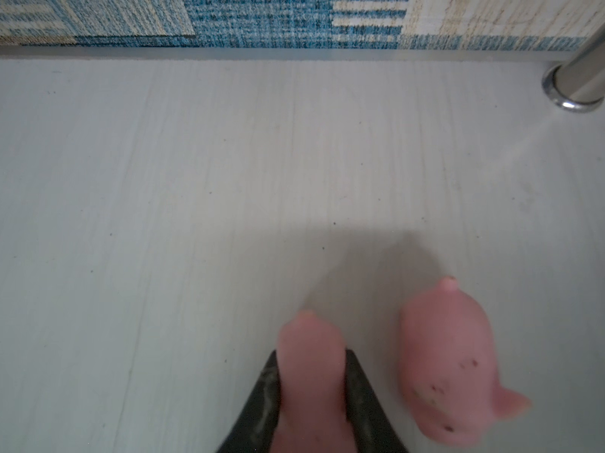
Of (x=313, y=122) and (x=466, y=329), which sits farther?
(x=313, y=122)

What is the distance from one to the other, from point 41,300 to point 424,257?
17.1 centimetres

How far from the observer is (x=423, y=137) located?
13.0 cm

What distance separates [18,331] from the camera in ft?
0.379

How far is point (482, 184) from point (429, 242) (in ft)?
0.133

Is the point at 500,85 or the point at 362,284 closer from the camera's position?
the point at 362,284

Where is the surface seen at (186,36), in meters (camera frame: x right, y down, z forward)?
(-0.120, -0.186, 0.269)

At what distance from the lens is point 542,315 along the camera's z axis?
0.103 m

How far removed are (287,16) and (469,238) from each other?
25.3 centimetres

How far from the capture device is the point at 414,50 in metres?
0.256

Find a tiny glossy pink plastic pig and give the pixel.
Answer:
[309,384]

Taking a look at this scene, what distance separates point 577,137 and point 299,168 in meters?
0.145

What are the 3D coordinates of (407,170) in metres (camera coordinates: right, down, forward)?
(0.053, -0.026, 0.126)

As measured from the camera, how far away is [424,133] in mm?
131

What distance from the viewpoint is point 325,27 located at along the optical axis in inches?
9.89

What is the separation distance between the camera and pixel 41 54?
0.287 meters

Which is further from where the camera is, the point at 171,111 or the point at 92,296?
the point at 171,111

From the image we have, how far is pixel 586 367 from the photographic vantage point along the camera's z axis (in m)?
0.097
